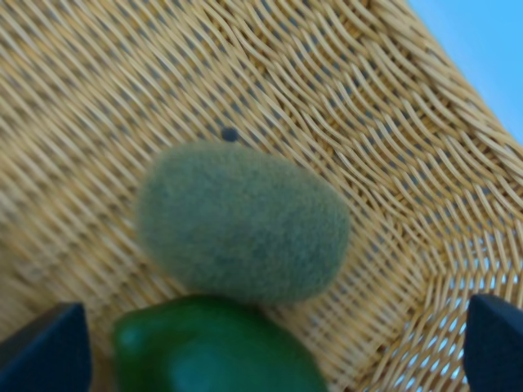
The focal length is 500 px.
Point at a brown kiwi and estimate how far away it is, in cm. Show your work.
Location: (246, 221)
Edge pixels: (140, 191), (344, 258)
Span in pixels = √((344 − 140)² + (258 − 191)²) = 215 px
Real span ≈ 7.2 cm
Distance = focal length × real span / span in pixels = 500 × 7.2 / 215 = 16.7 cm
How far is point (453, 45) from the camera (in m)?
0.21
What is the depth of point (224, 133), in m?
0.20
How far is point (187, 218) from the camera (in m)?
0.15
